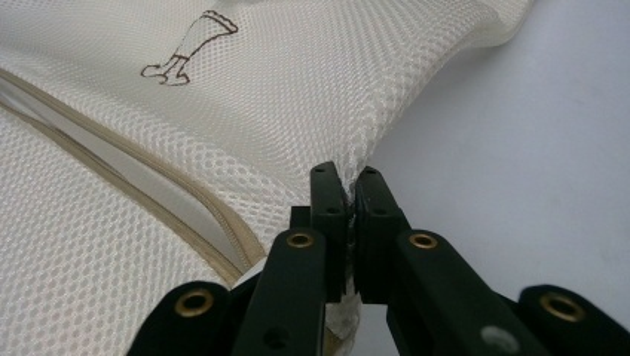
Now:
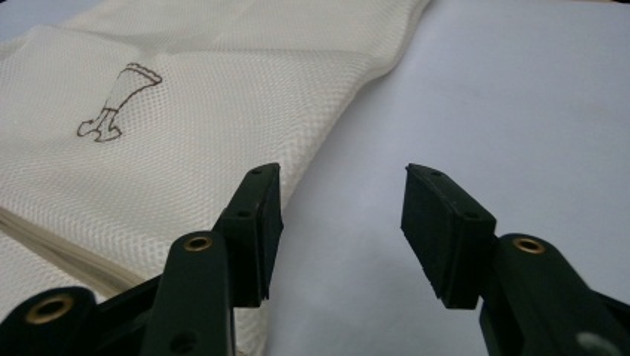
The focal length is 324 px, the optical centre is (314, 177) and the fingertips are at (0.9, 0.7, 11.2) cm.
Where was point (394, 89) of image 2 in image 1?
[499, 75]
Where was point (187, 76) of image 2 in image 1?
[266, 27]
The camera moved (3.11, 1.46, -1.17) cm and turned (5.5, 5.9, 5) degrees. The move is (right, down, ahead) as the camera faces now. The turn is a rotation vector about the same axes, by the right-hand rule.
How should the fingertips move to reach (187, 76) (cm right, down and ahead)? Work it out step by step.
Same point in image 1: (266, 27)
Lens distortion: small
With the camera's turn undone = (266, 27) rotated by (-5.5, -5.9, -5) degrees = (222, 66)
Shift in x = 222 - 187 = 35 px
Pixels from centre = 222 - 314 = -92 px
Depth = (focal length * move right - pixels from centre * move ahead) / shift = (324 * 3.11 - (-92) * (-1.17)) / 35 = (1007.64 - 107.64) / 35 = 900 / 35 = 25.7 cm
Right of the camera = (x - centre x) * depth / focal length = (187 - 314) * 25.7 / 324 = -10.1 cm
Down from the camera = (y - centre y) * depth / focal length = (76 - 177) * 25.7 / 324 = -8.0 cm
From the fingertips = (right, down, depth) - fingertips = (-10.1, -8.0, 25.7) - (0.9, 0.7, 11.2) = (-11.0, -8.7, 14.5) cm
Between the fingers? no
